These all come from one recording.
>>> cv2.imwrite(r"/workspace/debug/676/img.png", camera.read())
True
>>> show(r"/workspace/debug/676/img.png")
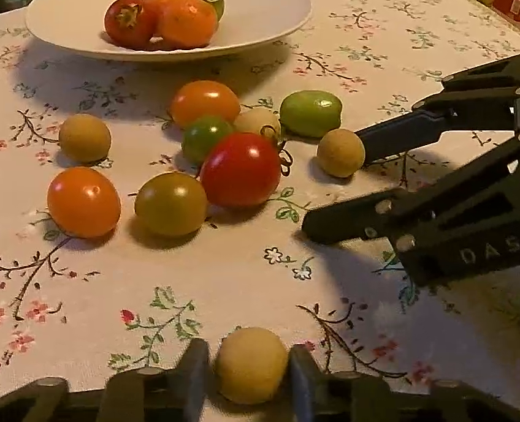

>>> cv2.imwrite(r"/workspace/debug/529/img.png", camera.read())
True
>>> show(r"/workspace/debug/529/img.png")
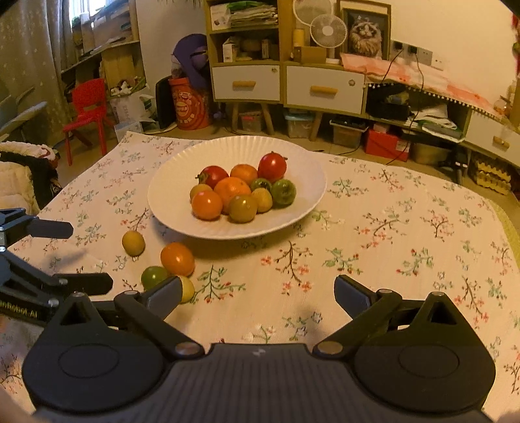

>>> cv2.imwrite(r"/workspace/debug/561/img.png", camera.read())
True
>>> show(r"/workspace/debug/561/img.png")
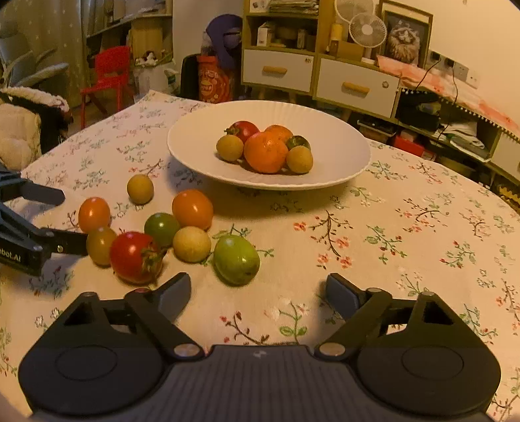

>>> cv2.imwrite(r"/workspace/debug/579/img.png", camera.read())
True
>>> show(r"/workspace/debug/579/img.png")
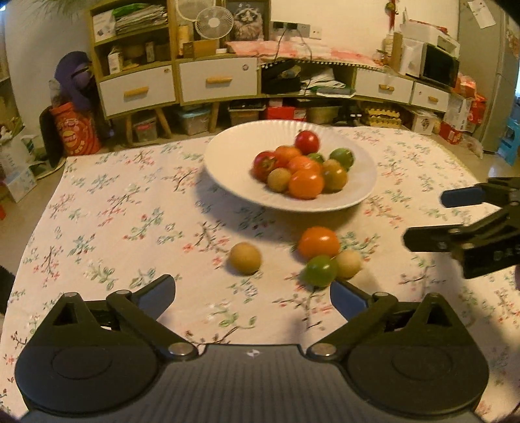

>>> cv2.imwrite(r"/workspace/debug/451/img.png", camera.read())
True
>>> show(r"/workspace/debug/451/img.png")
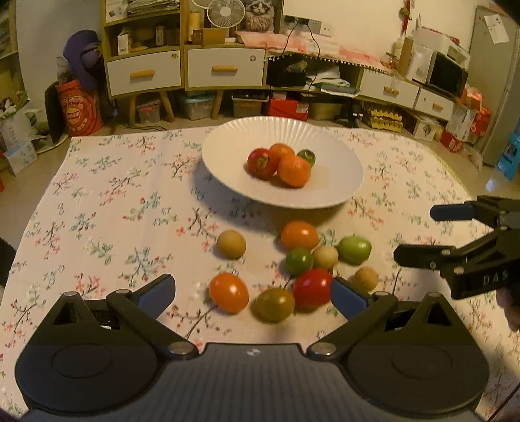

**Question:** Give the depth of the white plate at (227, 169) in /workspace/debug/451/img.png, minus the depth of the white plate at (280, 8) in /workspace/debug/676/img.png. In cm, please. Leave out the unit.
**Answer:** -4.5

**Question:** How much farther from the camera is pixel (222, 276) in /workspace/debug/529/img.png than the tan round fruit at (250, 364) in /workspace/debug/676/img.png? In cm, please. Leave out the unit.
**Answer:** 8.4

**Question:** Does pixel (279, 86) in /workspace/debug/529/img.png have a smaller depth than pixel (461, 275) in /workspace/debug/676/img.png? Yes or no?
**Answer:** No

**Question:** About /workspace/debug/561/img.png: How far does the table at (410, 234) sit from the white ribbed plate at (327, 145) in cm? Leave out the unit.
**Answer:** 13.8

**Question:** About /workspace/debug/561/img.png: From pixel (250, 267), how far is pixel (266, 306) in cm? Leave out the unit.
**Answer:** 2.6

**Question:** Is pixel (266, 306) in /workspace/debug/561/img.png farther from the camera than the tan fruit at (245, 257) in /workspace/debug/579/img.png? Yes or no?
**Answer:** No

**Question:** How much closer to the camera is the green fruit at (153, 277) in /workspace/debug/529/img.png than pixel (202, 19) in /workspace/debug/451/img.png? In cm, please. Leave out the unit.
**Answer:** 67.7

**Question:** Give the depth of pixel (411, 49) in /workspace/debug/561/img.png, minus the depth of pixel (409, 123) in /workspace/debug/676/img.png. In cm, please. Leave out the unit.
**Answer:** 65.5

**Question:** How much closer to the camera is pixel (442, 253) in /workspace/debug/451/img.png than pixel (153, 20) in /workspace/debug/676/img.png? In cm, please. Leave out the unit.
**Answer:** 17.4

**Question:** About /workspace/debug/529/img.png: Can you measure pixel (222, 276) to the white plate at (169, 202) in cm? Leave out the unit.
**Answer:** 10.8

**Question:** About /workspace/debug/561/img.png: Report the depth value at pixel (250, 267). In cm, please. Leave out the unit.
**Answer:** 14.5

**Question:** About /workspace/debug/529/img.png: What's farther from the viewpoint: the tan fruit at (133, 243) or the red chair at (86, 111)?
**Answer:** red chair

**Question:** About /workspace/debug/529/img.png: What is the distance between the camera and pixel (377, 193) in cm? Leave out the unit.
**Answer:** 30.3

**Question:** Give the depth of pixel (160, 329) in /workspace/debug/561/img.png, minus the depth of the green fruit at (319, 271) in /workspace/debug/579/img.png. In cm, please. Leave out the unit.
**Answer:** -12.9

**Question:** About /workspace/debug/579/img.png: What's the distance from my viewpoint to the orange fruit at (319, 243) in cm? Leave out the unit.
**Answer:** 20.7

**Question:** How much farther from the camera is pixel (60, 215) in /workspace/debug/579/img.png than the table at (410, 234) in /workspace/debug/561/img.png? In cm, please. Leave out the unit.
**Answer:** 6.8

